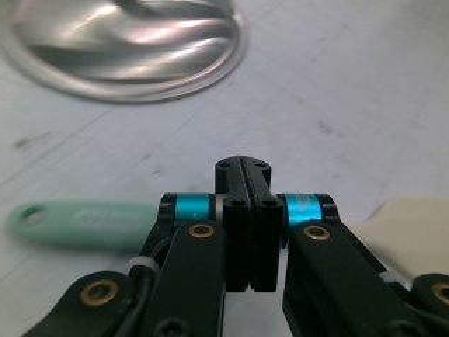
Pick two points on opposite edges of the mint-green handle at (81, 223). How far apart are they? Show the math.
True size ≈ 1.7 cm
Edge pixels: (79, 247), (83, 201)
Size in the image = √((83 − 79)² + (247 − 201)²) = 46 px
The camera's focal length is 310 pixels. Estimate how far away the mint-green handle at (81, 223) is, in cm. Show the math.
Distance = focal length × true size / size in the image = 310 × 1.7 / 46 = 11.5 cm
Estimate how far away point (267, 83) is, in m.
0.177
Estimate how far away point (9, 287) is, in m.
0.100
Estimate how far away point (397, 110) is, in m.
0.185
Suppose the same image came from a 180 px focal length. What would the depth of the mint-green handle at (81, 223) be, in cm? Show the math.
Distance = focal length × true size / size in the image = 180 × 1.7 / 46 = 6.7 cm
